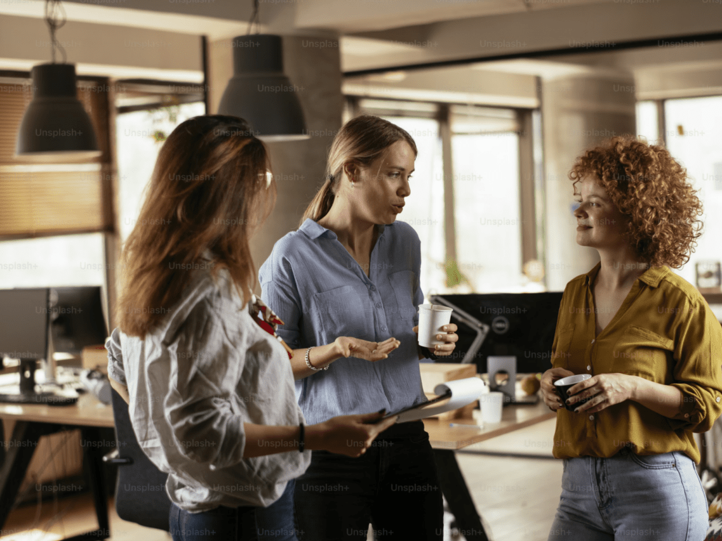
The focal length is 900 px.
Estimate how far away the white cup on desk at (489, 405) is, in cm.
324.8
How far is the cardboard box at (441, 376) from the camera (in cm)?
331.1
